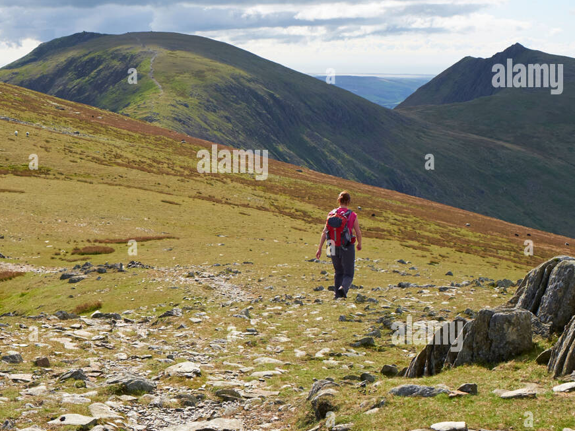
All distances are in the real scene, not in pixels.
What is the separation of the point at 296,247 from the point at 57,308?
27740 millimetres

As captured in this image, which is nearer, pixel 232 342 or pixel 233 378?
pixel 233 378

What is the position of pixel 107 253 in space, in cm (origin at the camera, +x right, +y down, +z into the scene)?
(-1480, 312, 4366)

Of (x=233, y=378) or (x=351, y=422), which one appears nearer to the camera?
(x=351, y=422)

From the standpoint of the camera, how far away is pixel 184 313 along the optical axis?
25145 mm

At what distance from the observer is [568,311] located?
1570 centimetres

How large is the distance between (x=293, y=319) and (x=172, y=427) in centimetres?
1210

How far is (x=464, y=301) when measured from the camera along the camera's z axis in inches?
1037

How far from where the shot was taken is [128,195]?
71029 mm

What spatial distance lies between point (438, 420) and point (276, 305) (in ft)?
53.4

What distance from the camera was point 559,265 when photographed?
651 inches

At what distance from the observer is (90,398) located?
1380 cm

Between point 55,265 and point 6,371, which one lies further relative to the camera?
point 55,265

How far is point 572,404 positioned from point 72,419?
10205 millimetres

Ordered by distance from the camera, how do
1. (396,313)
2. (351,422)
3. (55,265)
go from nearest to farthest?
(351,422) → (396,313) → (55,265)

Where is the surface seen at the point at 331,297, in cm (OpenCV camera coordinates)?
(222, 419, 2850)

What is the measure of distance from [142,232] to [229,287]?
24.6 metres

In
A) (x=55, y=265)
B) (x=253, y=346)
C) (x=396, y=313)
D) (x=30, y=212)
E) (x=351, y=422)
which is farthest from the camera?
(x=30, y=212)

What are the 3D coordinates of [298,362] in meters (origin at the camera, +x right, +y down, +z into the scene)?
(0.34, 4.80, 18.20)

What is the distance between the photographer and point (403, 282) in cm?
3209

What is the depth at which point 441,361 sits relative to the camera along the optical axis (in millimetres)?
15521

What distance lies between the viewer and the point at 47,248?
42.5 meters

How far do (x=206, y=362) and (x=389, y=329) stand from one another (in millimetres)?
7725
